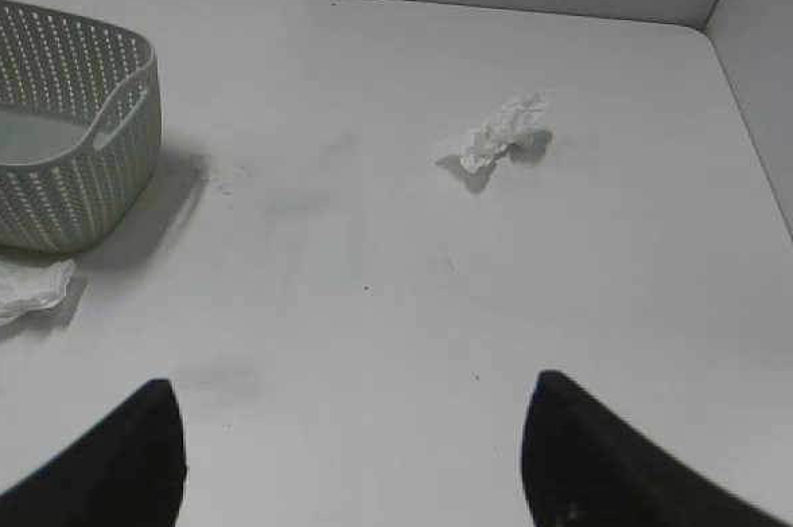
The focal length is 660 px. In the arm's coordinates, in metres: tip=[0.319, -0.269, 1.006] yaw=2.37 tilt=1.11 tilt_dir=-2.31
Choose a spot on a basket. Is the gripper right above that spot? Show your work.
Basket: at (67, 211)
Going straight down, the gripper lands: below the image
Gap right in the image ≈ -0.190 m
Gap up in the image ≈ 0.254 m
Image right, in the arm's axes = (cos(yaw), sin(yaw)) = (cos(2.37), sin(2.37)) = (-0.717, 0.697)
Image up, in the arm's axes = (-sin(yaw), cos(yaw)) = (-0.697, -0.717)
Move = gap right × image right + gap up × image up = -0.190 × (-0.717, 0.697) + 0.254 × (-0.697, -0.717) = (-0.041, -0.315) m
Target = tip + move = (0.319, -0.269) + (-0.041, -0.315) = (0.278, -0.584) m
Distance to move = √((-0.041)² + (-0.315)²) = 0.318 m
Lined up (within 0.02 m)? 0.318 ≥ 0.02, so no
